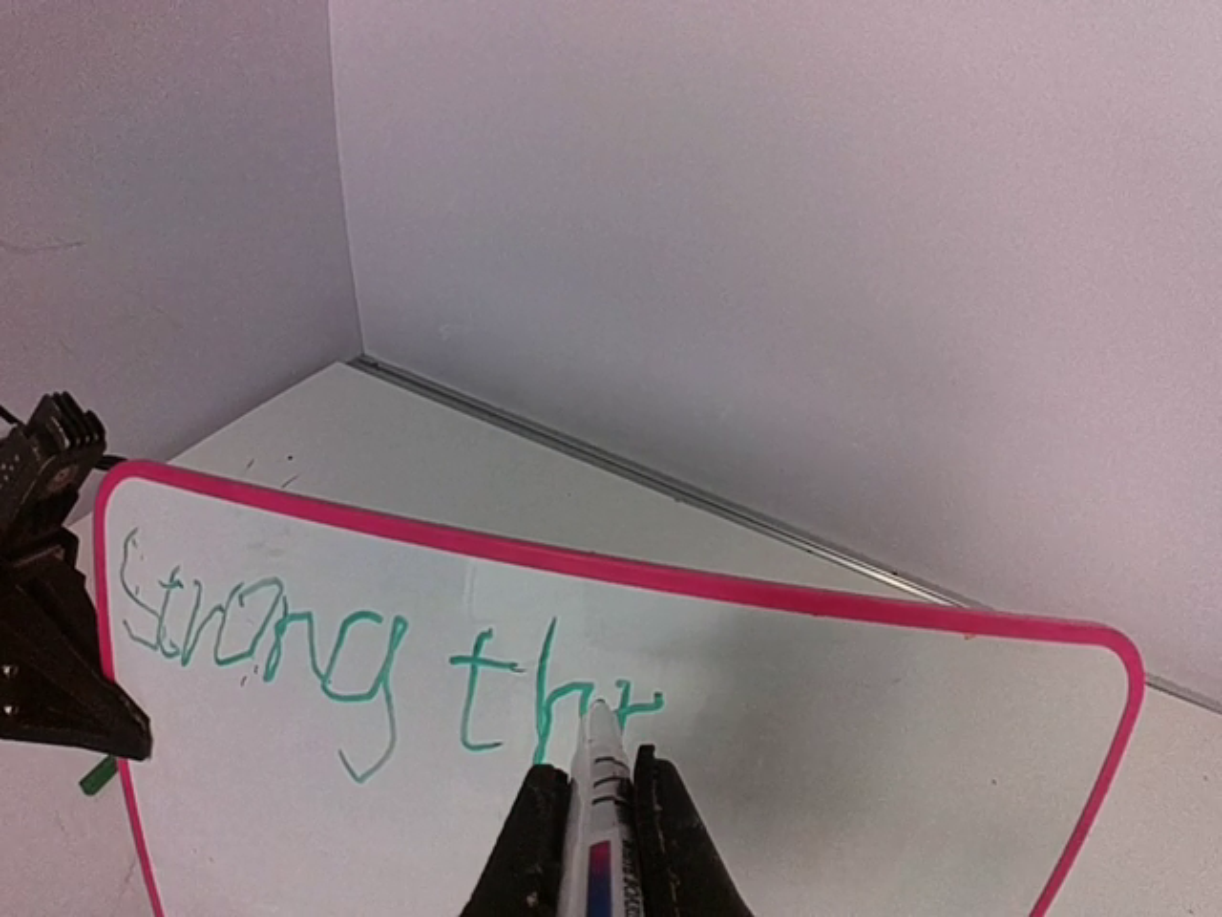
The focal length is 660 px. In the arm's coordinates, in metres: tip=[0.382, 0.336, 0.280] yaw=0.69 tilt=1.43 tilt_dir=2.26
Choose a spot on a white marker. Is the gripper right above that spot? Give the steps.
White marker: pixel (608, 841)
Where the gripper would land: (611, 790)
Gap right in the image ~ -0.002 m
Gap up in the image ~ -0.017 m
Image right, in the arm's axes = (cos(yaw), sin(yaw)) = (cos(0.69), sin(0.69)) = (0.771, 0.637)
Image up, in the arm's axes = (-sin(yaw), cos(yaw)) = (-0.637, 0.771)
Move = gap right * image right + gap up * image up = -0.002 * (0.771, 0.637) + (-0.017) * (-0.637, 0.771) = (0.009, -0.014) m
New position = tip + move = (0.382, 0.336) + (0.009, -0.014) = (0.391, 0.322) m
Length of the move = sqrt(0.009**2 + (-0.014)**2) = 0.017 m
Lined up (within 0.02 m)? 0.017 < 0.02, so yes
